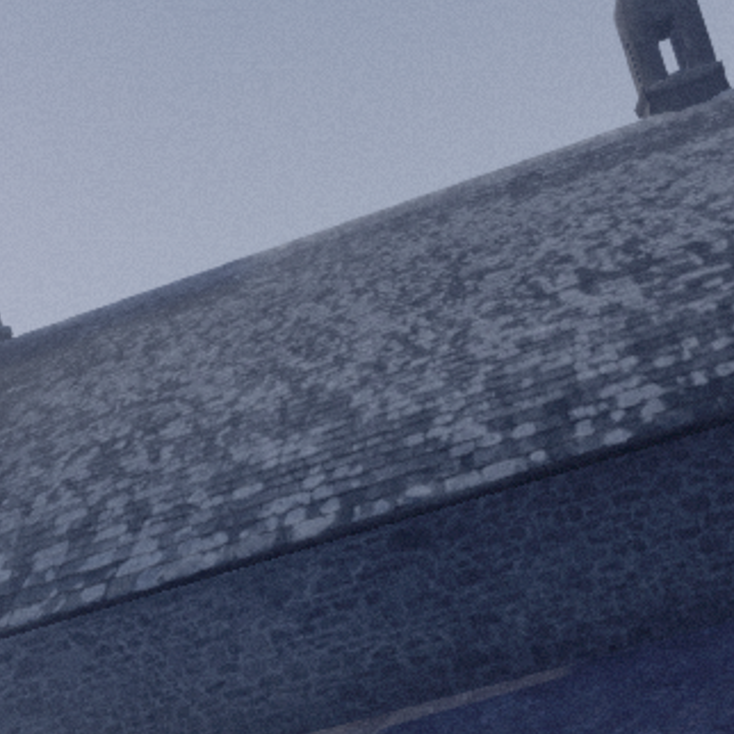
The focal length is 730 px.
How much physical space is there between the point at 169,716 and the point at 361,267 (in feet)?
30.7

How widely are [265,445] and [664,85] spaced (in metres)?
11.9

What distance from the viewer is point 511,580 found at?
1049 centimetres

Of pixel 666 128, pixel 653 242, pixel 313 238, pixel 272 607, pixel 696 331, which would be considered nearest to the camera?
pixel 696 331

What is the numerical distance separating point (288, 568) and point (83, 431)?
21.2 ft

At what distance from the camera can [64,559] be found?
13153mm

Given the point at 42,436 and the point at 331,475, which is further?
the point at 42,436

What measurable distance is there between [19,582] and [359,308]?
7628mm

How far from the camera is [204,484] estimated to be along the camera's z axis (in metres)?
13.1

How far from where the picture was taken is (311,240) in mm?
18141

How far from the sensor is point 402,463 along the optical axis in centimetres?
1145

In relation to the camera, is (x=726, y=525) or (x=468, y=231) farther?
(x=468, y=231)

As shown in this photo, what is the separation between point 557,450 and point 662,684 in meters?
3.39

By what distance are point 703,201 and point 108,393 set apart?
12.8m

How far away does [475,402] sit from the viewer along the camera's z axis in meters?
11.7

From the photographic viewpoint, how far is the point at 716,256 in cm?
1193

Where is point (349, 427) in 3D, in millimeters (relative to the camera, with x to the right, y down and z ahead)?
(-228, 1034, 12567)

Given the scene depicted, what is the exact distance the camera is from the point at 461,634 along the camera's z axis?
10689 millimetres

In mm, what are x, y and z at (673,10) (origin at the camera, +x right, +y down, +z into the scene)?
(7033, -8177, 15989)

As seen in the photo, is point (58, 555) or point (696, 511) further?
point (58, 555)

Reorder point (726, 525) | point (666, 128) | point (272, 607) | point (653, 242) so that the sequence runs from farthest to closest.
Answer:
point (666, 128), point (653, 242), point (272, 607), point (726, 525)

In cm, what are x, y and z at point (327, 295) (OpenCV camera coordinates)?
(-77, -153, 1606)

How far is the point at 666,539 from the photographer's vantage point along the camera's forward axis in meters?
9.88
